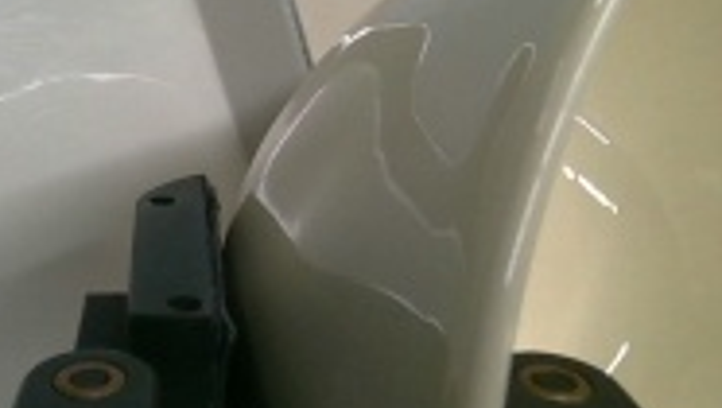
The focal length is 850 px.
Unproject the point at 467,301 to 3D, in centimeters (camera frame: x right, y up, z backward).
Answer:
(0.8, -0.8, -6.7)

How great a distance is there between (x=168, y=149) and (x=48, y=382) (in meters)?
0.090

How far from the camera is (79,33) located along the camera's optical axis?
0.142 meters

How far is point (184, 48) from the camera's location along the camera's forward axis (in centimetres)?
15.5

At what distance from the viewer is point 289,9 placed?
15.3 cm

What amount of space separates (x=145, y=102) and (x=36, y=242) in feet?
0.107

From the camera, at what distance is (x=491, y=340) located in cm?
6.7

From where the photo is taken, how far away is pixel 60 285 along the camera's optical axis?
13.9 cm

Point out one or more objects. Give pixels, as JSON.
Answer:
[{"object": "bowl", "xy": [370, 242]}]

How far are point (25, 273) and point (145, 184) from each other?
0.028 metres

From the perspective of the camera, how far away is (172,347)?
0.077 meters

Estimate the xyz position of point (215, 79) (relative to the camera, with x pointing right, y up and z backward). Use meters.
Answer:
(-0.028, 0.024, -0.160)

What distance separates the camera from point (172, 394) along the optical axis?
0.255ft

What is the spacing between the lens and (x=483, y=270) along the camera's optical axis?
6.7 centimetres

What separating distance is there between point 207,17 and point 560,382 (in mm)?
104
